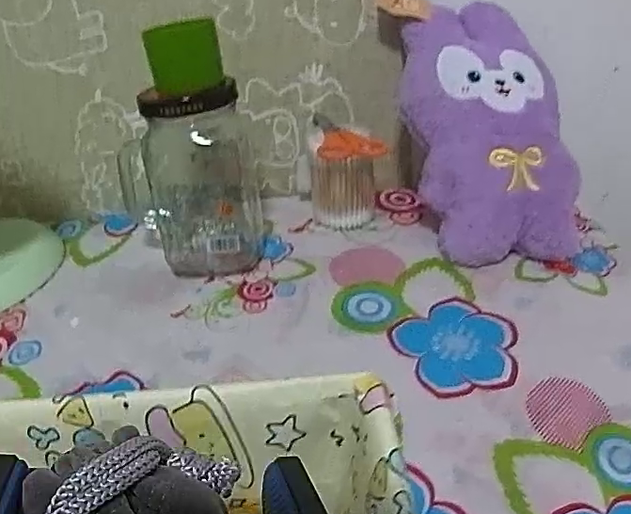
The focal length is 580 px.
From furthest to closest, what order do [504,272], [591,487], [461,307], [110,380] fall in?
[504,272]
[461,307]
[110,380]
[591,487]

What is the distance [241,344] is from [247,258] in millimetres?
85

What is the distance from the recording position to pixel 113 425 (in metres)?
0.181

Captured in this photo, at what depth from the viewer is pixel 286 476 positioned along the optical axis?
10.4cm

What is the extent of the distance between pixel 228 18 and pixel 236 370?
30.6 cm

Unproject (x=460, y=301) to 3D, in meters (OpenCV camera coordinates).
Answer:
(0.100, 0.028, 0.387)

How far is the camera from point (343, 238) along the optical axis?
1.548 feet

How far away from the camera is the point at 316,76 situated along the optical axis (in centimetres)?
50.4

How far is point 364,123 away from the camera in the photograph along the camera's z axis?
527 mm

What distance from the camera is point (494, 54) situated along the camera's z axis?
16.98 inches

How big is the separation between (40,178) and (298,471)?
0.512 m

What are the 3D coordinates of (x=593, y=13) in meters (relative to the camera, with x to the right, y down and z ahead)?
(0.284, -0.233, 0.481)

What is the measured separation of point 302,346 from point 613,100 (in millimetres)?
421

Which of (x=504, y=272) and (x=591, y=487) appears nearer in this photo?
(x=591, y=487)

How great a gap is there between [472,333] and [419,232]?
0.133 meters

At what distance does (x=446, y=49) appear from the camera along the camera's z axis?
434 mm

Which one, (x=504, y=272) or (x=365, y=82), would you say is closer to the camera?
(x=504, y=272)

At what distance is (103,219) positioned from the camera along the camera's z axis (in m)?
0.532

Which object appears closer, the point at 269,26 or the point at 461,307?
the point at 461,307

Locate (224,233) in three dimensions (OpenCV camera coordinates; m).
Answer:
(-0.064, -0.016, 0.409)

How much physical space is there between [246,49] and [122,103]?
12.4cm

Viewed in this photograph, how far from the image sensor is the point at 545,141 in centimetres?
41.2

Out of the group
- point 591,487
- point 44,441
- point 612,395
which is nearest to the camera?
point 44,441
